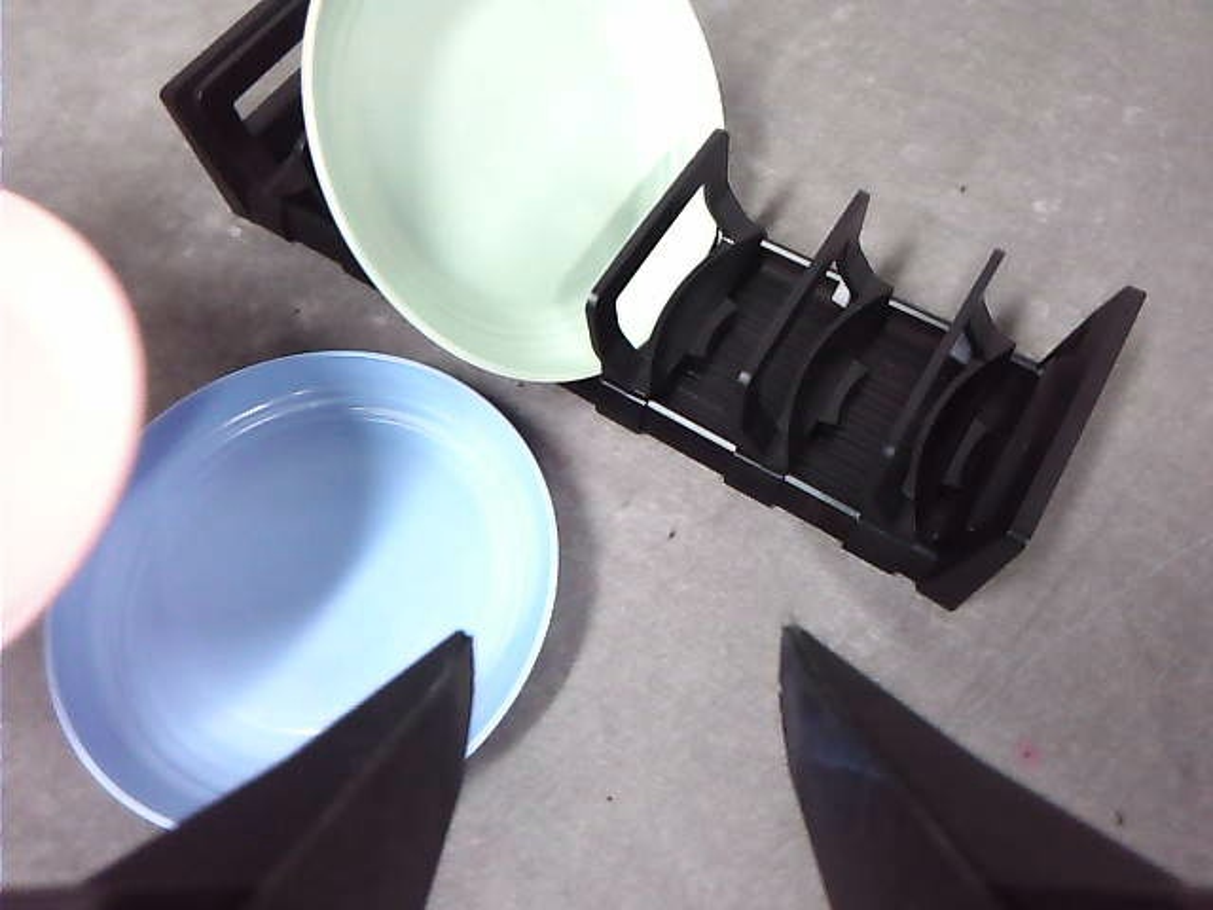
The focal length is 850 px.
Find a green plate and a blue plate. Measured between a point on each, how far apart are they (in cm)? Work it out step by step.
Green plate: at (493, 169), depth ≈ 35.9 cm
Blue plate: at (287, 571), depth ≈ 35.9 cm
Offset across the image ≈ 19.0 cm
Depth offset = 35.9 - 35.9 = 0.0 cm
Straight-line distance = √(offset across the image² + depth offset²) = √(19.0² + 0.0²) = 19.0 cm
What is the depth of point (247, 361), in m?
0.408
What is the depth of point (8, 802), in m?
0.326
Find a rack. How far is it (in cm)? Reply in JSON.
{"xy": [874, 418], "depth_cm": 38.1}
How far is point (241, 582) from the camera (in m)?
0.358
